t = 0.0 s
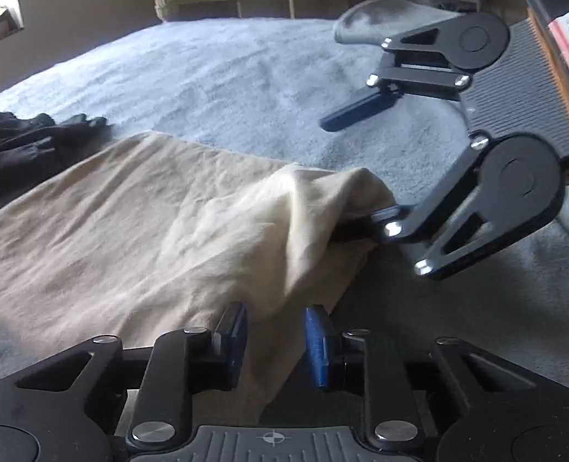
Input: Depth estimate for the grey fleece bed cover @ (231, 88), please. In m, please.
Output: 0.541
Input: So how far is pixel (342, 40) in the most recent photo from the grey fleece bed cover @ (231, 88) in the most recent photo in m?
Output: 0.265
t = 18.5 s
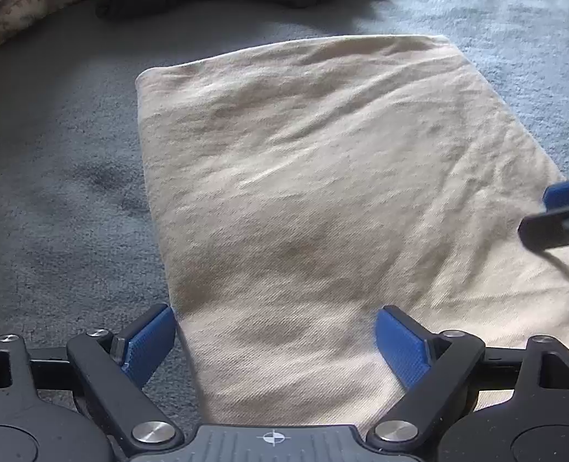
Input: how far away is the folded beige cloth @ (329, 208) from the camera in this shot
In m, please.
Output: 0.174
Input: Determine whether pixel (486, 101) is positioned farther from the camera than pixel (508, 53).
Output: no
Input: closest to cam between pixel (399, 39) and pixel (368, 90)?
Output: pixel (368, 90)
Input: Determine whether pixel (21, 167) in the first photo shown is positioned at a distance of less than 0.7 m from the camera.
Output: yes
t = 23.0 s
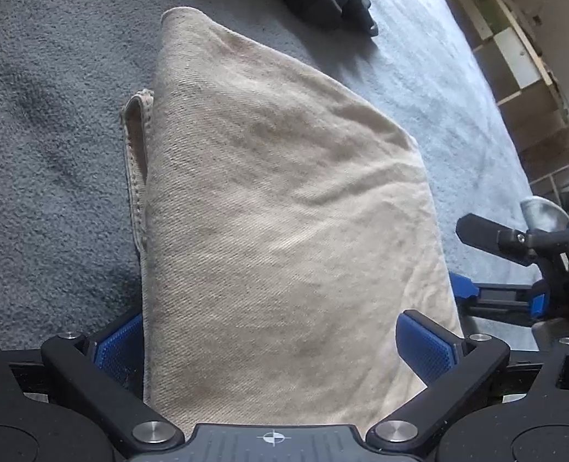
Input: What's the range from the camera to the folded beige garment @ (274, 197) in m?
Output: 0.144
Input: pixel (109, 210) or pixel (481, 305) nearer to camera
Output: pixel (109, 210)
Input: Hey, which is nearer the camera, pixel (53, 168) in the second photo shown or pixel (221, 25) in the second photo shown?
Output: pixel (53, 168) in the second photo shown
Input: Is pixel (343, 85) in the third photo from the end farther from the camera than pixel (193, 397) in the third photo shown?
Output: yes
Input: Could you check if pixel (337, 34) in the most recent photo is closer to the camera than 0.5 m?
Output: yes
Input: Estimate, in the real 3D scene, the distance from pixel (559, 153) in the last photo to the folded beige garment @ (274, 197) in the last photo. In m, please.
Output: 1.846
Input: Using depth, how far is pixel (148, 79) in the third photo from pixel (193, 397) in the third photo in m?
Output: 0.143
